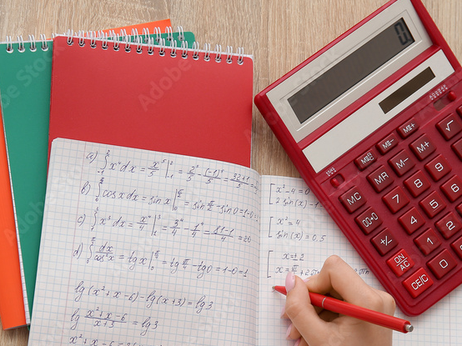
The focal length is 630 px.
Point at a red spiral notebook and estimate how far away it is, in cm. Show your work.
Location: (152, 98)
Endpoints: (53, 83), (250, 112)
Size in pixels = sqrt((250 - 53)^2 + (112 - 83)^2) = 199 px
Actual size ≈ 14.4 cm
Distance = focal length * actual size / size in pixels = 630 * 14.4 / 199 = 45.6 cm
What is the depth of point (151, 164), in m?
0.45
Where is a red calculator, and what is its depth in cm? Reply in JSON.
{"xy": [405, 154], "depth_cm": 45.7}
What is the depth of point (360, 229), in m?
0.45
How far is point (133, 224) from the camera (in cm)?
44.7
